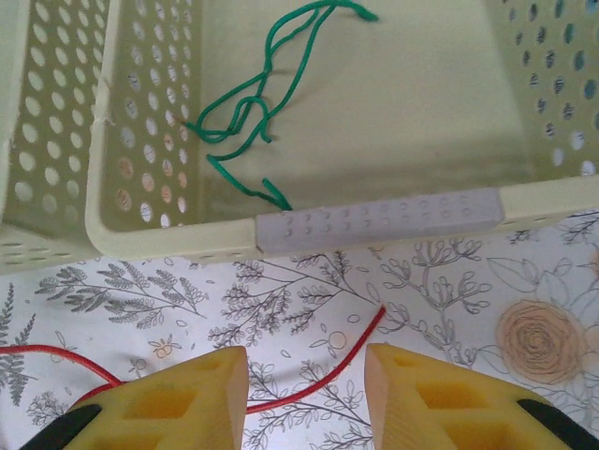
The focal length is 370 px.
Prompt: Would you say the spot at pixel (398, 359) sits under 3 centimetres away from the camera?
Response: no

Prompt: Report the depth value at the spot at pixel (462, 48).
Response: Estimated at 22.4 centimetres.

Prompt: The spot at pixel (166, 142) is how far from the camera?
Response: Somewhere near 19.2 centimetres.

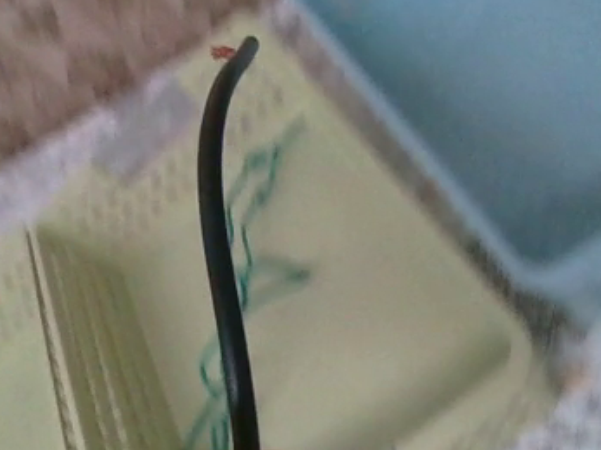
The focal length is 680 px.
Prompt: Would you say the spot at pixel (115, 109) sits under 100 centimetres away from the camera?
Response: yes

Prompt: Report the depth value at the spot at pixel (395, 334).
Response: Estimated at 36.2 centimetres.

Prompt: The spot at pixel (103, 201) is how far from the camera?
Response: Somewhere near 46.3 centimetres.

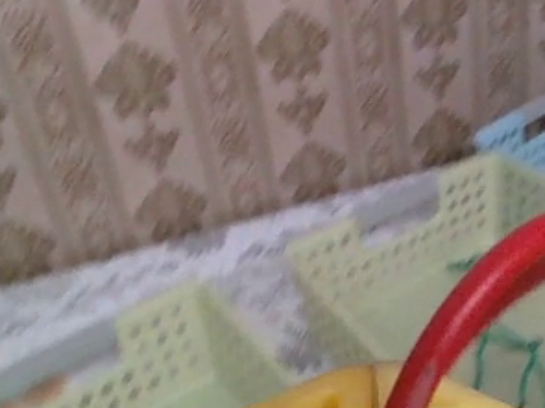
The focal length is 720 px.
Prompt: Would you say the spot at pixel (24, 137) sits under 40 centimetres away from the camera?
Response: no

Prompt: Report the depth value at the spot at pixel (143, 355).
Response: Estimated at 50.9 centimetres.

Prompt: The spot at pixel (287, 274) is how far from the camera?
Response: Somewhere near 63.3 centimetres.

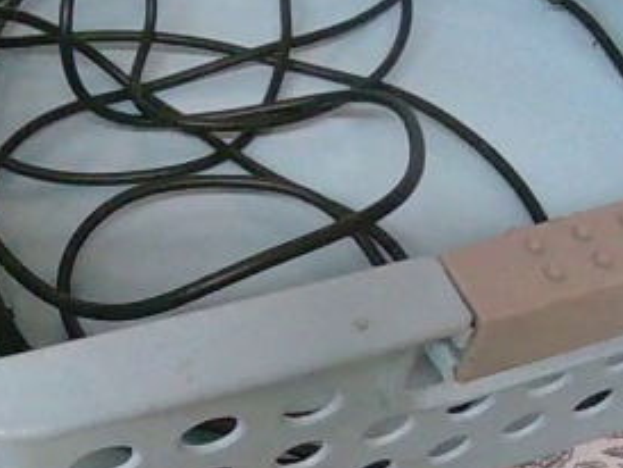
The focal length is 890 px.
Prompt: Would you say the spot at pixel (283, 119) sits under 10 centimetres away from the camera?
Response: no

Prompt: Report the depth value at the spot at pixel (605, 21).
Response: Estimated at 27.8 centimetres.

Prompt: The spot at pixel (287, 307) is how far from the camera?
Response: Somewhere near 9.9 centimetres.

